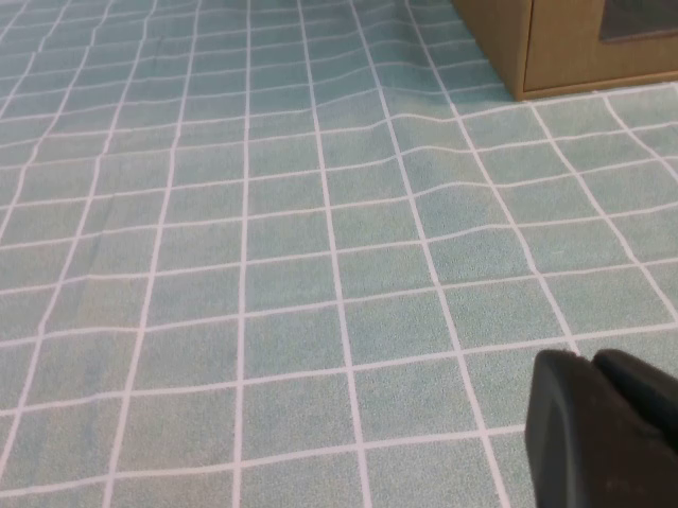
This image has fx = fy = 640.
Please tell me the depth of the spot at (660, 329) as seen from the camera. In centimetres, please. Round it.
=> 28 centimetres.
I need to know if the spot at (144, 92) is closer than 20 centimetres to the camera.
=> Nope.
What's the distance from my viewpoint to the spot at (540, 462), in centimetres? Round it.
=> 11 centimetres.
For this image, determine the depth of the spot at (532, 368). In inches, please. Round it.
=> 10 inches.
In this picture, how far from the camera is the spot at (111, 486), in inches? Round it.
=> 9 inches.
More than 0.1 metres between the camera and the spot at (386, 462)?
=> Yep.
